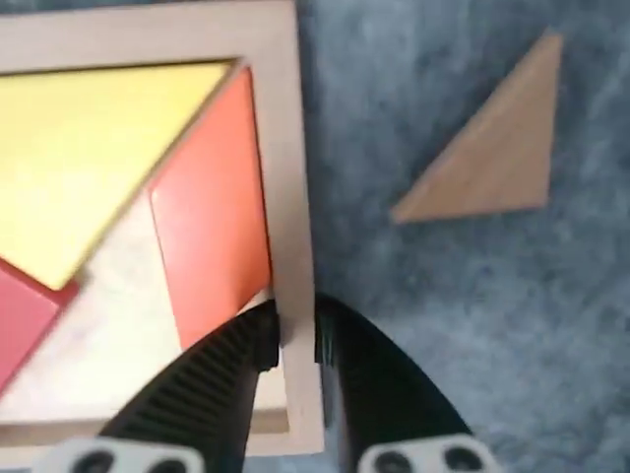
Work out how far pixel x=485, y=226 is from the camera's viewpoint. Report lengths in mm.
107
As seen in the photo, which lies farther from the camera: pixel x=270, y=451 or pixel x=258, y=234?
pixel x=270, y=451
How much distance separates the camera from the plain wooden triangle at x=492, y=159 (mm)?
93
At what distance from the camera does pixel x=463, y=96 appear (mm)?
95
distance from pixel x=270, y=451 to the plain wooden triangle at x=492, y=159 (mm)?
100
